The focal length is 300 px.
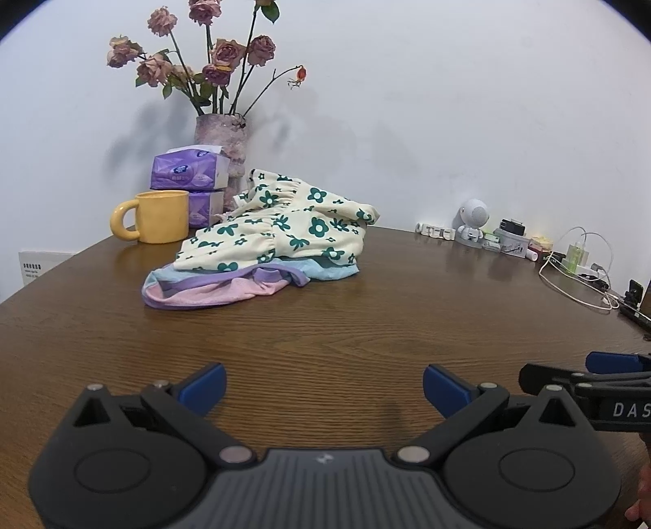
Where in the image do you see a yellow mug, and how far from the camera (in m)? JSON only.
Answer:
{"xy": [157, 222], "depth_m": 0.411}

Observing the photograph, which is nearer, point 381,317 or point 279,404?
point 279,404

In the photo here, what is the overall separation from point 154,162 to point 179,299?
15.08 inches

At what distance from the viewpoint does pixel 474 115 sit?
0.673 meters

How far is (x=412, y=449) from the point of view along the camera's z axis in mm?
63

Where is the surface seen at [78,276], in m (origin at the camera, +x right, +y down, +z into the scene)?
(-0.310, -0.025, 0.280)

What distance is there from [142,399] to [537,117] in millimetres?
1103

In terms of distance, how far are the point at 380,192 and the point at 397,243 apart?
0.682ft

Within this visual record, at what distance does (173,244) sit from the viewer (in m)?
0.431

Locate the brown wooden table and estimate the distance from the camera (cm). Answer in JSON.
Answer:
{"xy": [326, 334], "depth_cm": 25.3}

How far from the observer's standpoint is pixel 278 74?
2.004 ft

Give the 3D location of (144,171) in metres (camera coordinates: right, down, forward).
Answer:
(-0.505, -0.343, 0.666)

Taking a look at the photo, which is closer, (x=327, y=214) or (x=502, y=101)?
(x=327, y=214)

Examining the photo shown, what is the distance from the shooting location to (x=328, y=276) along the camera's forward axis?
362mm

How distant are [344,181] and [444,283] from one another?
1.438 ft

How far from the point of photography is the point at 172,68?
41.7 cm

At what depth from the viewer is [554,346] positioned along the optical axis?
282 mm

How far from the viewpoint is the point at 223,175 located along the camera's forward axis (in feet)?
1.770

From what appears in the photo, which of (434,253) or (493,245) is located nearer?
(434,253)
